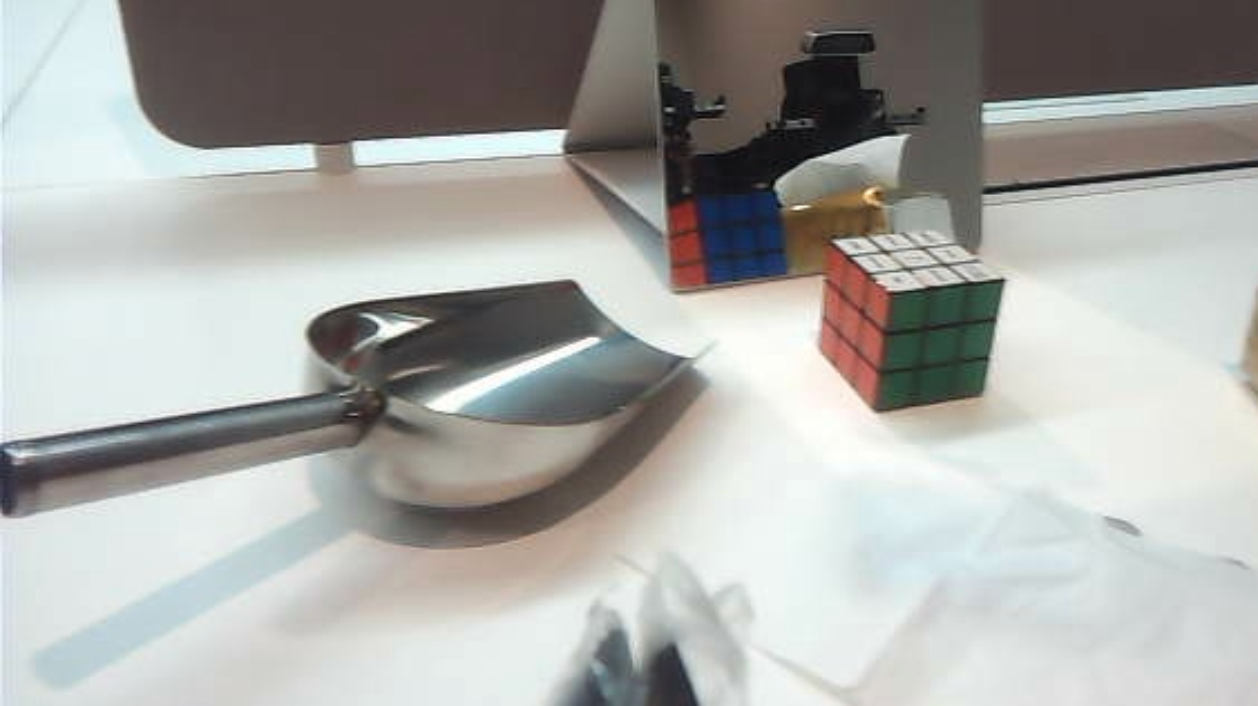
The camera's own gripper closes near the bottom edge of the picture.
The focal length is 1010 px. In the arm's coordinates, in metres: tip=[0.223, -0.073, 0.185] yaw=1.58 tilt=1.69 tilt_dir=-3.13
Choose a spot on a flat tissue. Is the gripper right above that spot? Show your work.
Flat tissue: at (1075, 646)
Spot straight below the gripper: below the image
Error right in the image ≈ 0.119 m
Error up in the image ≈ 0.180 m
Image right, in the arm's axes = (cos(yaw), sin(yaw)) = (cos(1.58), sin(1.58)) = (-0.009, 1.000)
Image up, in the arm's axes = (-sin(yaw), cos(yaw)) = (-1.000, -0.009)
Move = error right × image right + error up × image up = 0.119 × (-0.009, 1.000) + 0.180 × (-1.000, -0.009) = (-0.181, 0.117) m
New position = tip + move = (0.223, -0.073) + (-0.181, 0.117) = (0.042, 0.044) m
Distance to move = √((-0.181)² + 0.117²) = 0.216 m
Lined up (within 0.02 m)? 0.216 ≥ 0.02, so no
